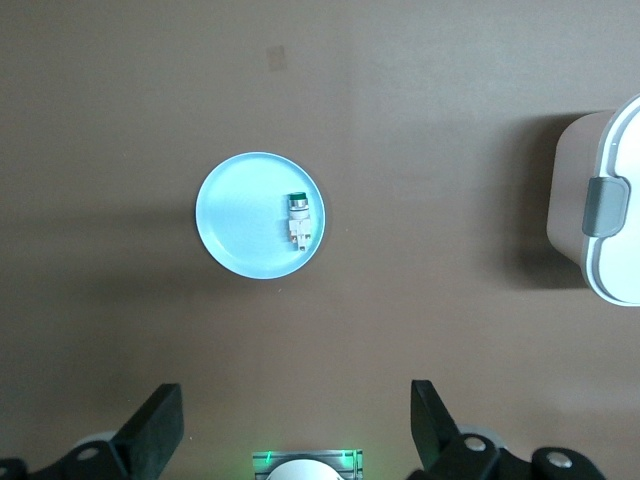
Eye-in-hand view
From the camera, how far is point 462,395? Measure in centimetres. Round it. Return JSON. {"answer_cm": 65}
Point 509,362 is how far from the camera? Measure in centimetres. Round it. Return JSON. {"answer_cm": 63}
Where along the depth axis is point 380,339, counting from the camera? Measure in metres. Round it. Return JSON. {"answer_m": 0.62}
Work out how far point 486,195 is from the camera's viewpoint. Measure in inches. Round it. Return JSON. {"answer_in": 22}
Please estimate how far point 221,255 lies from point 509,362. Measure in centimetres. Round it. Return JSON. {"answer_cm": 49}
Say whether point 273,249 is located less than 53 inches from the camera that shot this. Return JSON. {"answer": true}
